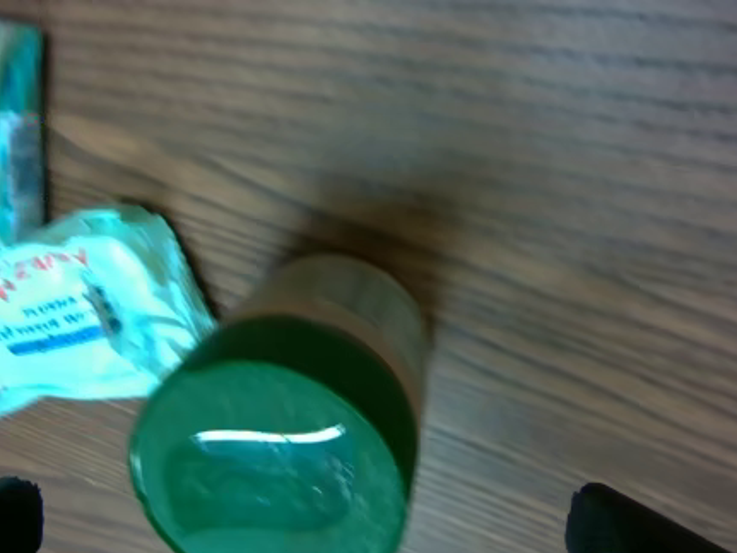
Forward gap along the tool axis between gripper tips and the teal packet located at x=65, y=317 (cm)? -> Roughly 9.9 centimetres.
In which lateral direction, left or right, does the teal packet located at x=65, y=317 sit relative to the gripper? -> Should be left.
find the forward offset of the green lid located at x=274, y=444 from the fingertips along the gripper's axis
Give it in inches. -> Roughly 0.7 inches.
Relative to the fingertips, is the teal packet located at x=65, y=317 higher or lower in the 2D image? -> The teal packet located at x=65, y=317 is higher in the 2D image.
